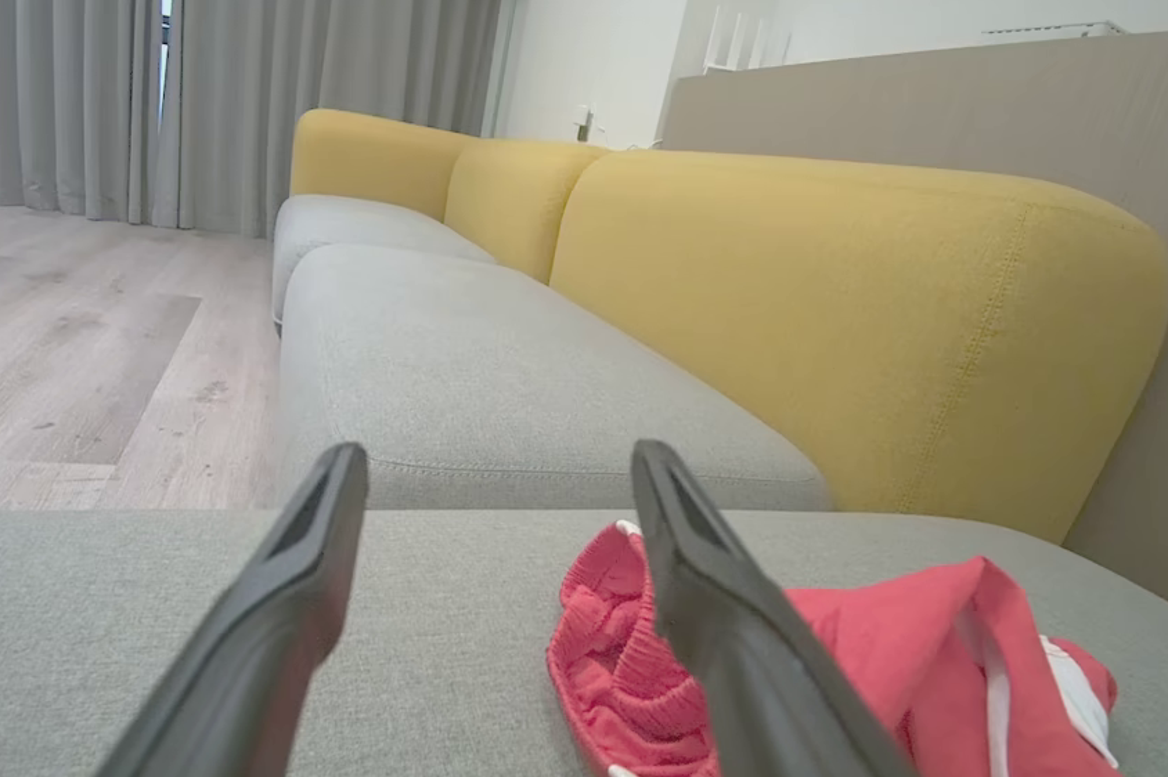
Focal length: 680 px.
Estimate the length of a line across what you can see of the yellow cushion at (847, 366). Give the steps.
True size ~ 40.0 cm
Edges: (829, 485), (879, 167)
Apparent size = sqrt((879 - 829)**2 + (485 - 167)**2) = 322 px
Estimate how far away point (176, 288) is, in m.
2.172
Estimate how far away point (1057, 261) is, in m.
0.642
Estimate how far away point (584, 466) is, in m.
0.628
